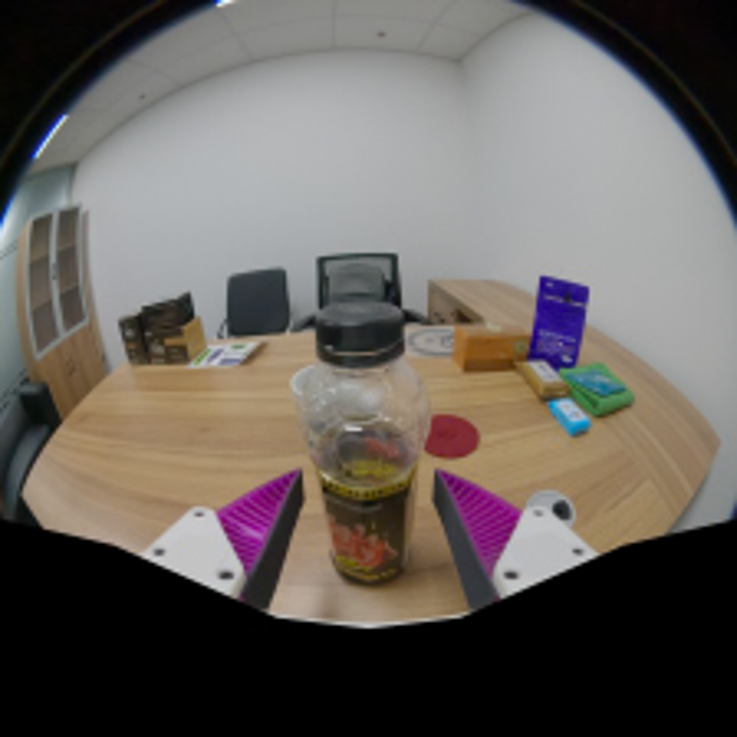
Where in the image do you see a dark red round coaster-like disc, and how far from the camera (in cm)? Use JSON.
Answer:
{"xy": [452, 432], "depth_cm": 38.7}

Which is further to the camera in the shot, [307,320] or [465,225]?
[465,225]

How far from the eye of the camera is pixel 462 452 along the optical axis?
35.2 cm

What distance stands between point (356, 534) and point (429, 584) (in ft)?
0.377

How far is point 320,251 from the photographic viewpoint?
5.317ft

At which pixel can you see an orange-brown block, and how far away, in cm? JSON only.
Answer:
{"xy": [495, 347], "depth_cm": 52.8}

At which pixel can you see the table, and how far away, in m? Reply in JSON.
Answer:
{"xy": [199, 422], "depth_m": 0.412}

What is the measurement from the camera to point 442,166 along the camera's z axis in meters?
1.442

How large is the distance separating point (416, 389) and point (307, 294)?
5.592ft

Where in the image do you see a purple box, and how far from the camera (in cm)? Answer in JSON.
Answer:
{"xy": [560, 320], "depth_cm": 51.6}

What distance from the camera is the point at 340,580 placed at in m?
0.204

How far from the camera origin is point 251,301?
4.935ft

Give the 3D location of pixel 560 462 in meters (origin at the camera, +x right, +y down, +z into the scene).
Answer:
(0.260, 0.130, 0.311)

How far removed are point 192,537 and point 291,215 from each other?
177.3 centimetres

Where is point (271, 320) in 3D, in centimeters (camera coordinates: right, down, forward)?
(-55.6, -25.9, 153.9)

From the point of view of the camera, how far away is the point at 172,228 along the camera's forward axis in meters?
1.389

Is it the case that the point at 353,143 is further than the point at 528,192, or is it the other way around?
the point at 353,143

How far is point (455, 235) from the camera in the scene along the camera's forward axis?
65.06 inches

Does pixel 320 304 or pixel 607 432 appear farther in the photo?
pixel 320 304

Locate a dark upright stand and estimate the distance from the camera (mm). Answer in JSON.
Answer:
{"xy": [156, 330], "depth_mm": 580}

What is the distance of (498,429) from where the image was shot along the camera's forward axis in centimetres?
39.0

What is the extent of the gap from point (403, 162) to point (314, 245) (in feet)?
2.506
